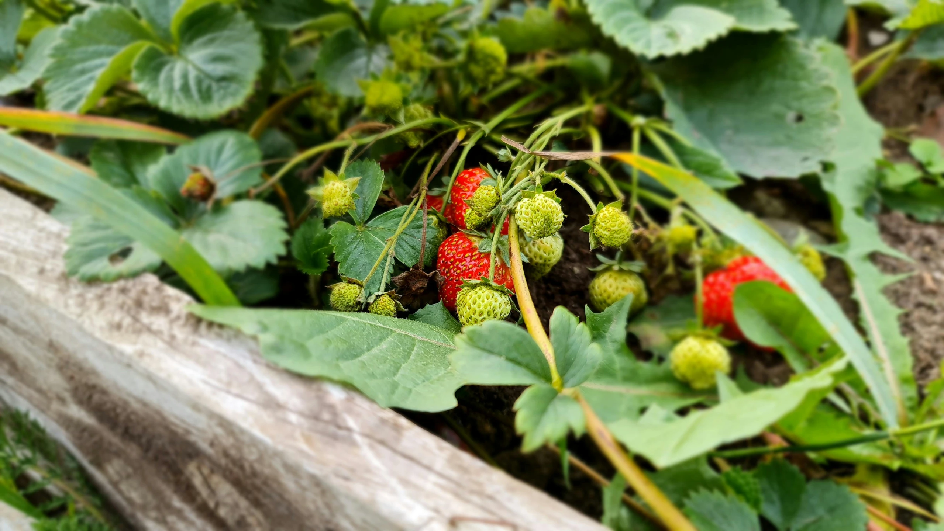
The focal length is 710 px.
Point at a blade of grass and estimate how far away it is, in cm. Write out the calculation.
Pixel: (782, 266)
Edges: (620, 153), (898, 424)
Apparent size = √((898 − 620)² + (424 − 153)²) = 388 px
Physical size ≈ 13.0 cm
Depth = focal length × physical size ÷ apparent size = 710 × 13.0 ÷ 388 = 23.8 cm
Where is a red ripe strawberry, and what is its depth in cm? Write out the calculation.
Pixel: (726, 291)
Edges: (706, 325), (759, 259)
Apparent size = √((759 − 706)² + (325 − 259)²) = 85 px
Physical size ≈ 3.3 cm
Depth = focal length × physical size ÷ apparent size = 710 × 3.3 ÷ 85 = 27.6 cm
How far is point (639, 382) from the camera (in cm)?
24.7
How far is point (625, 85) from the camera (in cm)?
34.3
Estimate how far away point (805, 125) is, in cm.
31.0
